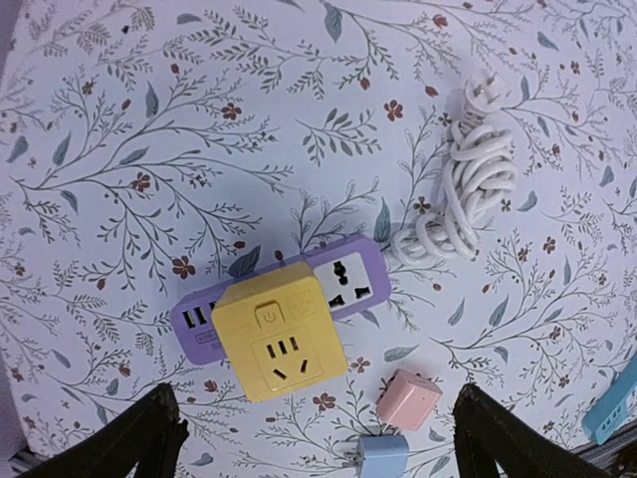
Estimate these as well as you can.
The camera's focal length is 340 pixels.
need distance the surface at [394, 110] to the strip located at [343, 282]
Approximately 141 mm
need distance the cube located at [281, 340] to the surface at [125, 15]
Approximately 302 mm
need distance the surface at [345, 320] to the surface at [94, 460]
Approximately 227 mm
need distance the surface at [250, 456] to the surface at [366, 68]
Approximately 358 mm
